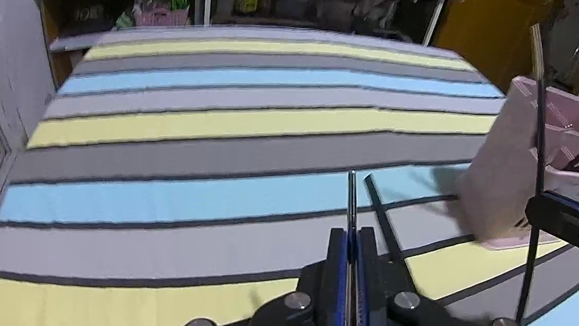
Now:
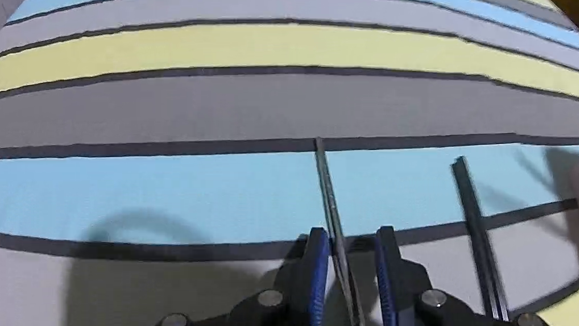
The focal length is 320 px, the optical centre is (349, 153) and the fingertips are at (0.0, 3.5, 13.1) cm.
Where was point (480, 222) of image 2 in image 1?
[381, 207]
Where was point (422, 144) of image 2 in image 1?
[347, 170]
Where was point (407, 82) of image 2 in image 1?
[338, 138]
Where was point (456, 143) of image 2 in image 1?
[367, 168]
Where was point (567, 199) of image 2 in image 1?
[448, 194]
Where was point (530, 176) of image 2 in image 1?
[420, 184]
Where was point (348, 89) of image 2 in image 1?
[305, 145]
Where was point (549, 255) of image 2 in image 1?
[432, 224]
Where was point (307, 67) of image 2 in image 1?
[282, 134]
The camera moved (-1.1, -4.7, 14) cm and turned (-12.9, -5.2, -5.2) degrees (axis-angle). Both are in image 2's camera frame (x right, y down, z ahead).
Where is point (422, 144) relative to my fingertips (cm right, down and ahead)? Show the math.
Same point in image 1: (347, 170)
Lens distortion: small
With the camera's turn undone = (347, 170) rotated by (12.9, 5.2, 5.2) degrees = (378, 98)
Disparity in y = 98 - 144 = -46 px
Pixels from centre = 98 - 153 = -55 px
Depth = (focal length * move down - pixels from centre * move ahead) / disparity = (320 * (-4.7) - (-55) * 14) / (-46) = (-1504 - (-770)) / (-46) = -734 / (-46) = 16.0 cm
Right of the camera = (x - centre x) * depth / focal length = (422 - 349) * 16.0 / 320 = 3.6 cm
Down from the camera = (y - centre y) * depth / focal length = (144 - 153) * 16.0 / 320 = -0.5 cm
From the fingertips = (right, down, depth) - fingertips = (3.6, -0.5, 16.0) - (0.0, 3.5, 13.1) = (3.6, -4.0, 2.9) cm
Would closing now pinch that exact spot? no
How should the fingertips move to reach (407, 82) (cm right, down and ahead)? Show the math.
Same point in image 1: (338, 138)
Lens distortion: small
With the camera's turn undone = (338, 138) rotated by (12.9, 5.2, 5.2) degrees = (372, 64)
Disparity in x = 372 - 407 = -35 px
Pixels from centre = 372 - 349 = 23 px
Depth = (focal length * move right - pixels from centre * move ahead) / disparity = (320 * (-1.1) - 23 * 14) / (-35) = (-352 - 322) / (-35) = -674 / (-35) = 19.3 cm
Right of the camera ~ 3.6 cm
Down from the camera ~ -4.4 cm
From the fingertips = (right, down, depth) - fingertips = (3.6, -4.4, 19.3) - (0.0, 3.5, 13.1) = (3.6, -7.9, 6.2) cm
Would closing now pinch that exact spot? no
